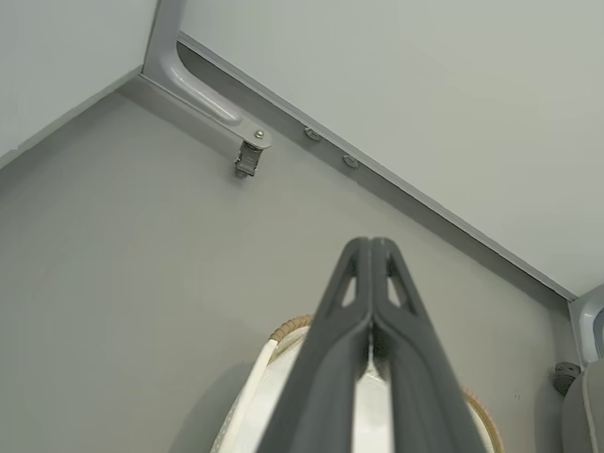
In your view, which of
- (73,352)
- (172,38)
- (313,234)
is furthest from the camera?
(313,234)

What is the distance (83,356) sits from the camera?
0.482m

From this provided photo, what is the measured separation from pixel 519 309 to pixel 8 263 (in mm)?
852

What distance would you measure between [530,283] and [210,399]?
2.444 ft

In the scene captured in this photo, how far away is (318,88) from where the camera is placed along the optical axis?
2.402 feet

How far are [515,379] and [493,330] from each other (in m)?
0.094

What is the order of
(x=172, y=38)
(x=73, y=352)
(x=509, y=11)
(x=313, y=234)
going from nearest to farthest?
(x=73, y=352) < (x=509, y=11) < (x=172, y=38) < (x=313, y=234)

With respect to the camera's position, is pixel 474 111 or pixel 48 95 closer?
pixel 48 95

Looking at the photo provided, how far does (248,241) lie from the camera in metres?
0.659

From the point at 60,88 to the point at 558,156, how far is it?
708 mm

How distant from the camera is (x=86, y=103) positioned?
0.574 meters

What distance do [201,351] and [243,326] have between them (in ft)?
0.207

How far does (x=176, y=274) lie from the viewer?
0.581 m

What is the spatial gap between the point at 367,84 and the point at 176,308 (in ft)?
1.466

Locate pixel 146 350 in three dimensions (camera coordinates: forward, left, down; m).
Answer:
(0.511, 0.173, 0.140)

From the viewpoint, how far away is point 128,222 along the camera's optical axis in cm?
59.6

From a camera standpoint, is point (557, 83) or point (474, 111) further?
point (474, 111)

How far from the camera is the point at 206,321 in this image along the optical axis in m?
0.560

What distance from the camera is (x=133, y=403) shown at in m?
0.475

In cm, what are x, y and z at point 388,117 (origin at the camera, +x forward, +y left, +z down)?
(72.2, -15.0, -18.7)

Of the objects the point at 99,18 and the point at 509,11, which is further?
the point at 509,11

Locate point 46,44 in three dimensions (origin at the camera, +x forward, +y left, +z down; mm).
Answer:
(433, 240, -172)

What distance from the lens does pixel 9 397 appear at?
434 mm
